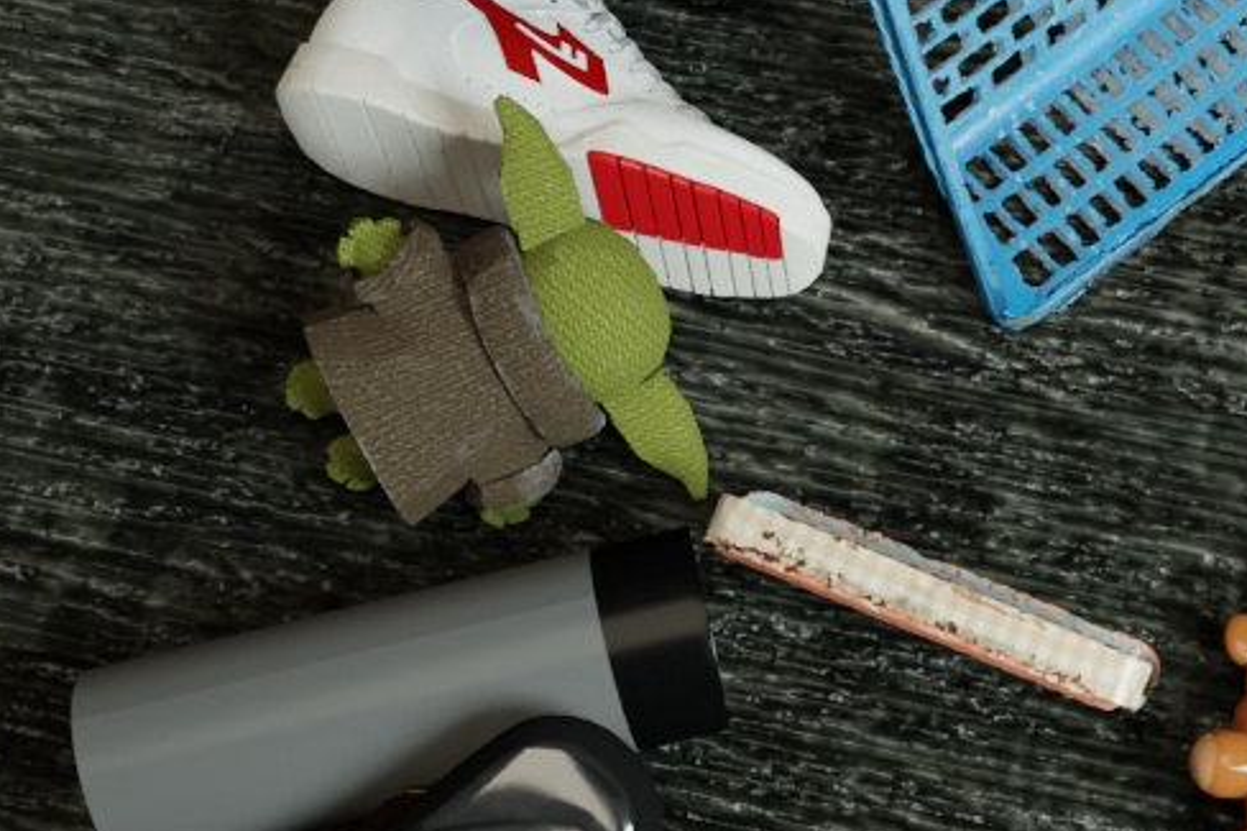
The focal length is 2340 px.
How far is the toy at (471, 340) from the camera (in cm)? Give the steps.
Edge pixels: (499, 96), (496, 528)
Physical size ~ 17.4 cm
Apparent size = sqrt((499 - 496)**2 + (528 - 96)**2) = 432 px
Depth = focal length * physical size / apparent size = 2340 * 17.4 / 432 = 94.2 cm
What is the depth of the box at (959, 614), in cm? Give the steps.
Edge pixels: (713, 511), (1148, 685)
Physical size ~ 18.6 cm
Apparent size = sqrt((1148 - 713)**2 + (685 - 511)**2) = 469 px
Depth = focal length * physical size / apparent size = 2340 * 18.6 / 469 = 92.8 cm
